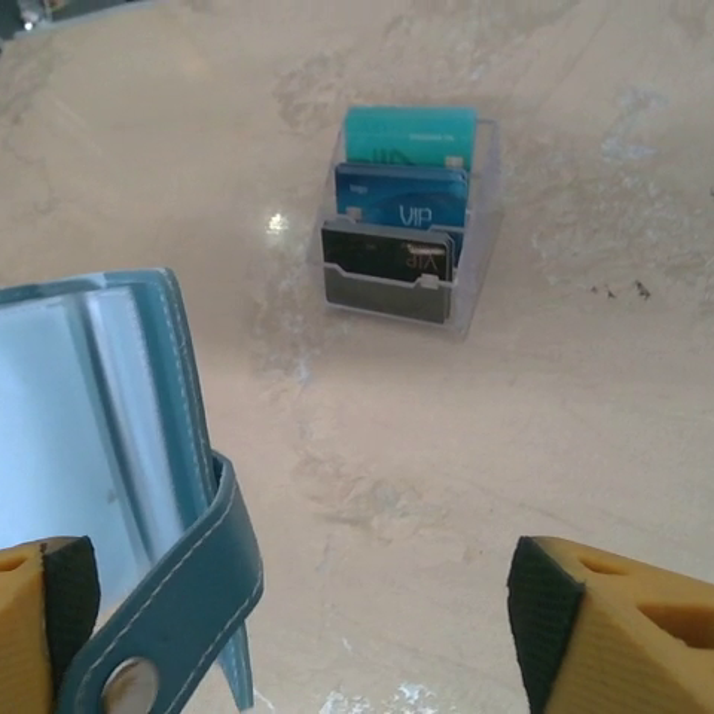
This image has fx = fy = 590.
1. For the card holder at pixel (27, 412), what's the left/right correction for the gripper in m? Answer in a sentence.
I'd say 0.079 m left.
2. What's the remaining forward stroke to the card holder at pixel (27, 412) in m? Tell me briefly.
Around 0.073 m to go.
